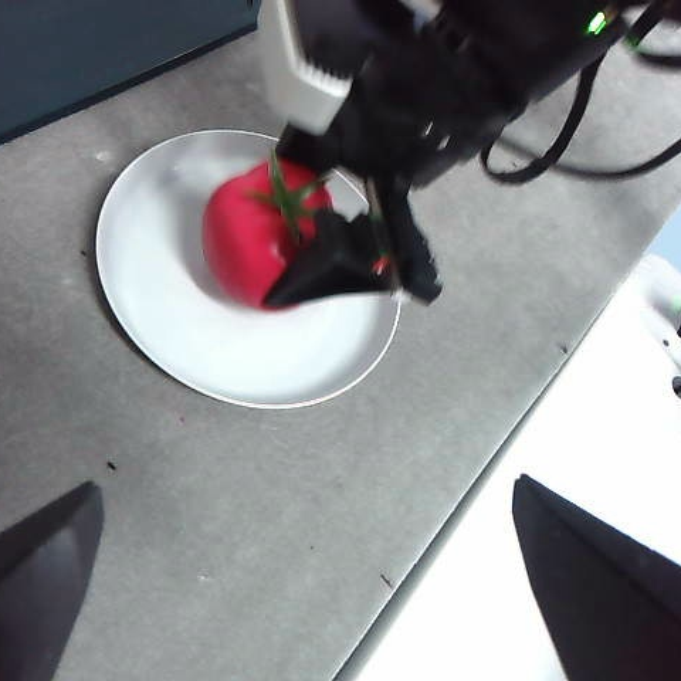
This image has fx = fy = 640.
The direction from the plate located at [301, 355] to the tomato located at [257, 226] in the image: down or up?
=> up
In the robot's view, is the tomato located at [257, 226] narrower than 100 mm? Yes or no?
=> yes
